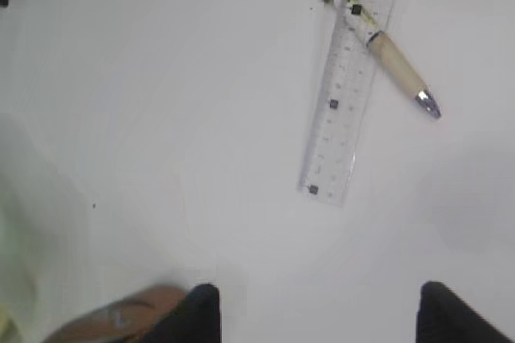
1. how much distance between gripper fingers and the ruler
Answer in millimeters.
About 179mm.
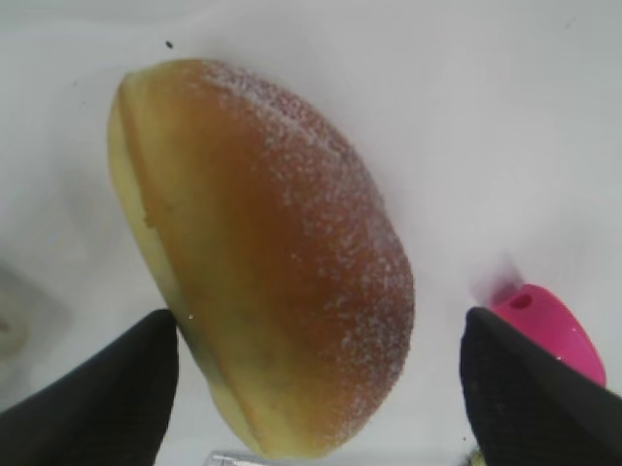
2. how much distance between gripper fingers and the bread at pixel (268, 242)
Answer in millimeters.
About 37mm.
